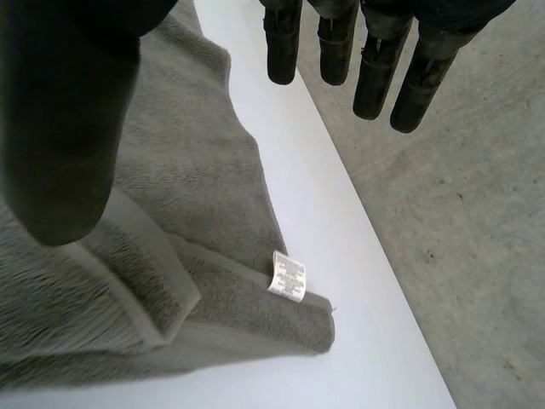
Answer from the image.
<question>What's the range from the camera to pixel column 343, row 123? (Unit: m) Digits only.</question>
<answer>0.727</answer>
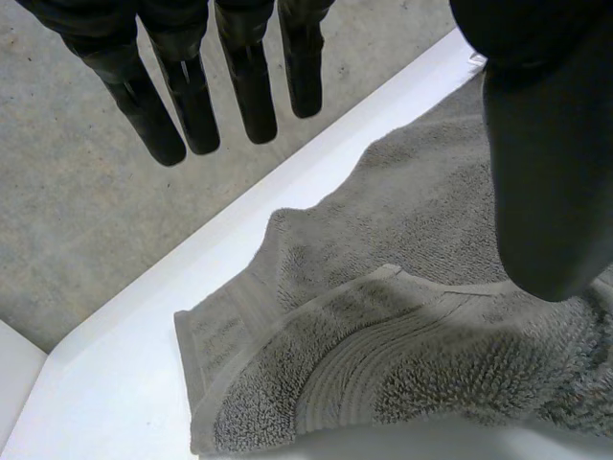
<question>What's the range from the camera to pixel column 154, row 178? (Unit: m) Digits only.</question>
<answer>0.681</answer>
